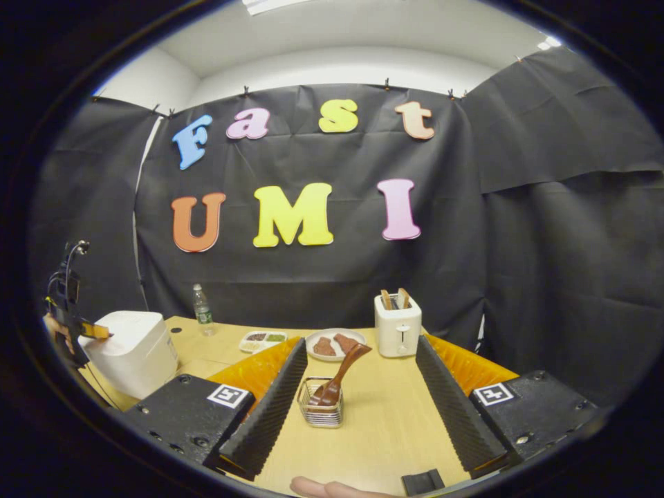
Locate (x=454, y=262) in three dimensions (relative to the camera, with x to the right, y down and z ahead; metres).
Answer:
(0.548, 0.068, 0.884)

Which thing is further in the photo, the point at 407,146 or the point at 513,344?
the point at 407,146

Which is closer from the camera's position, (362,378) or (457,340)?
(362,378)

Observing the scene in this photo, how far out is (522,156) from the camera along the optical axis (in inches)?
21.81

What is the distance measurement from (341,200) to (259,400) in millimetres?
905

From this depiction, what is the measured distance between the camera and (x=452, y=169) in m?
0.88

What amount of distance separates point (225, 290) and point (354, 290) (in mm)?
577

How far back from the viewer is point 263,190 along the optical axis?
913 mm

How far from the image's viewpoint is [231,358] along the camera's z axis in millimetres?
550

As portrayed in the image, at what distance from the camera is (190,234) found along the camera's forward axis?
895mm

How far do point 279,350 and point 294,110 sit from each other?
115.3cm

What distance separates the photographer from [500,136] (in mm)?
645

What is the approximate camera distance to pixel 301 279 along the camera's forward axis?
2.984 feet

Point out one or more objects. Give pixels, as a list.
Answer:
- brown wooden spoon (337,377)
- pale wood-grained worktop (377,429)

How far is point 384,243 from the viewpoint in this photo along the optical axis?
2.937ft

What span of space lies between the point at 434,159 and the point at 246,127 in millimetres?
928

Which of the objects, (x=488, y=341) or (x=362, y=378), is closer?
(x=362, y=378)

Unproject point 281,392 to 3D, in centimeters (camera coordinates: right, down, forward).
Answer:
(-2.8, 8.1, 8.8)
